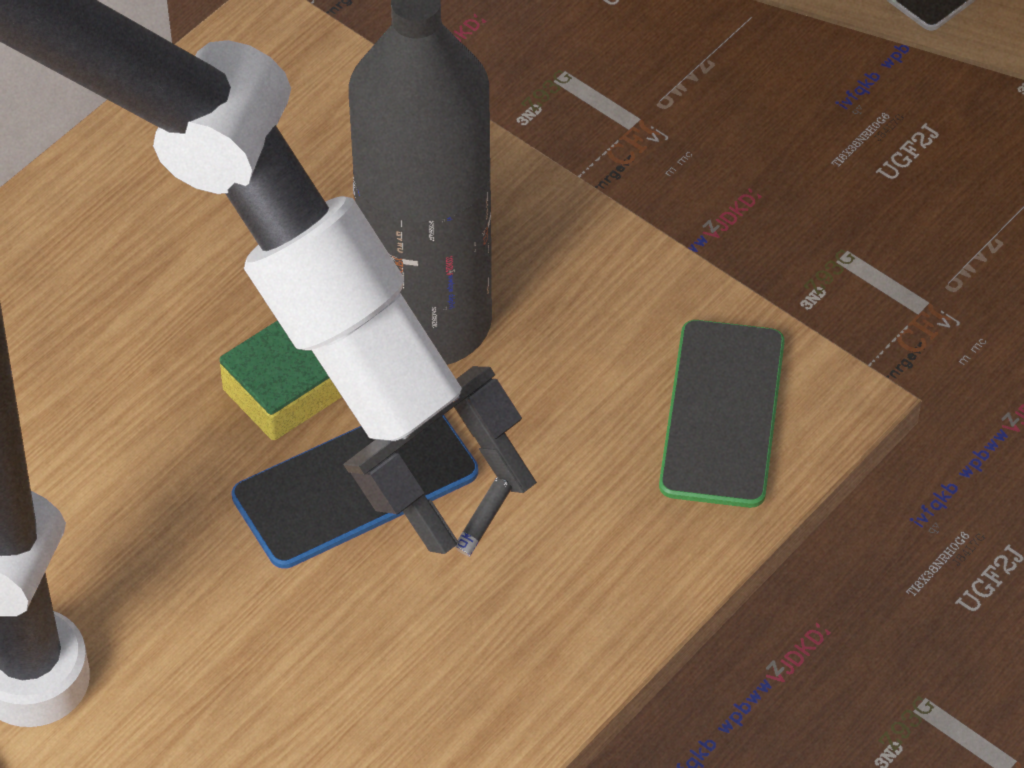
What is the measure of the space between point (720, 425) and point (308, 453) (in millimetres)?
271

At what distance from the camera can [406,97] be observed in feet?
6.803

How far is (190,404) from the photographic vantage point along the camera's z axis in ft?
7.400

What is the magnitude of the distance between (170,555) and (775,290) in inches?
51.65

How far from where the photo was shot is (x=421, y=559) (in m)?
2.182

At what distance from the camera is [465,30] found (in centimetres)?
359.4

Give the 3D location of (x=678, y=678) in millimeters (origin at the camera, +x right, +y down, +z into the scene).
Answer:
(153, 271, 3120)

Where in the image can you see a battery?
(483, 516)

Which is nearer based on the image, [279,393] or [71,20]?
[71,20]

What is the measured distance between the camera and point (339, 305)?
5.728 feet

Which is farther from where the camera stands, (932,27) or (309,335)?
(932,27)

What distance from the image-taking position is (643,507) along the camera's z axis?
2206mm

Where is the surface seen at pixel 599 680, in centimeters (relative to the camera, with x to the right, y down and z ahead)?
(5.5, 18.6, 212.8)

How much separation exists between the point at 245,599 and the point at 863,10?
5.331ft

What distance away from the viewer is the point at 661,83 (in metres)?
3.550

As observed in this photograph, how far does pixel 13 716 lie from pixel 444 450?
33.4 centimetres

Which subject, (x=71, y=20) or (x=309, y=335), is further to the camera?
(x=309, y=335)

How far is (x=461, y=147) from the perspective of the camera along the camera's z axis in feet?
6.901
